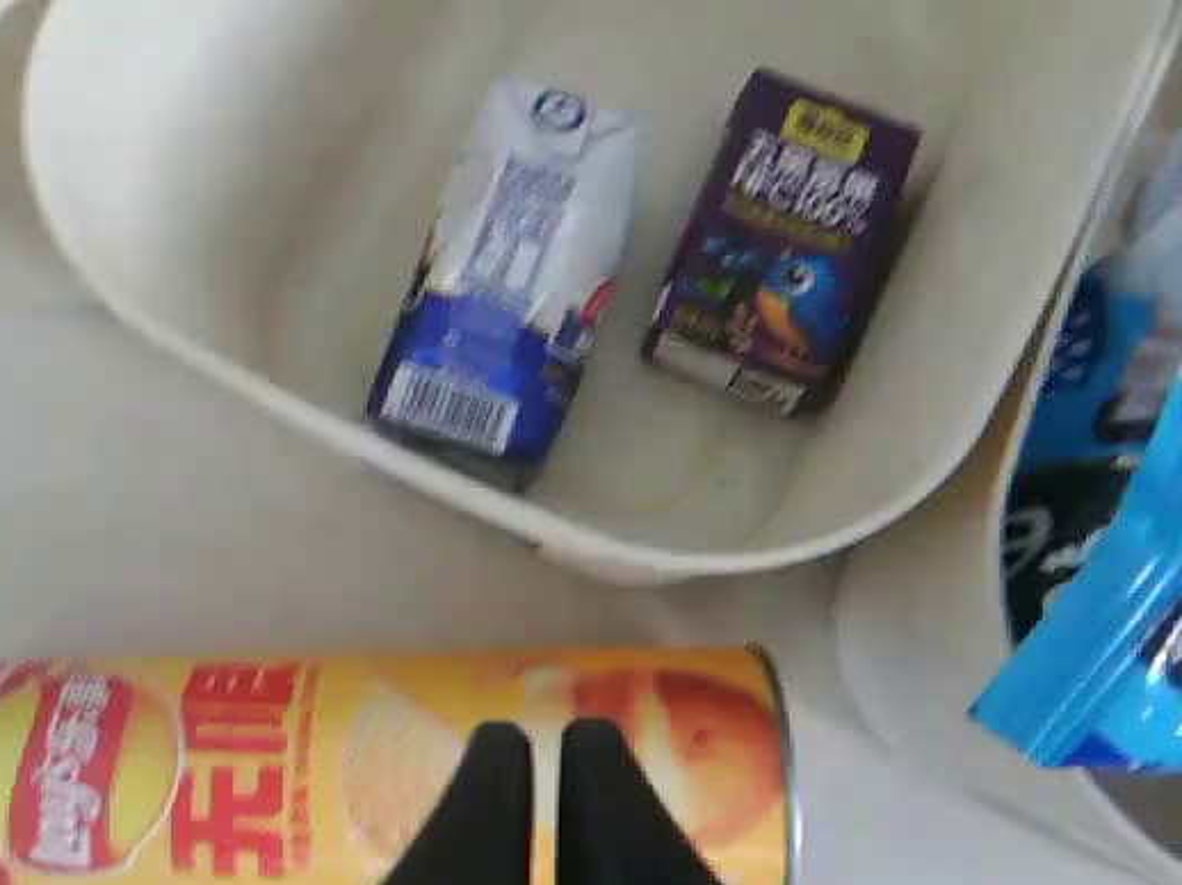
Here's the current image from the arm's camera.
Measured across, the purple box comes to 2.0 in.
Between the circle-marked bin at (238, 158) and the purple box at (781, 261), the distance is 5.4 in.
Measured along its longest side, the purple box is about 3.2 in.
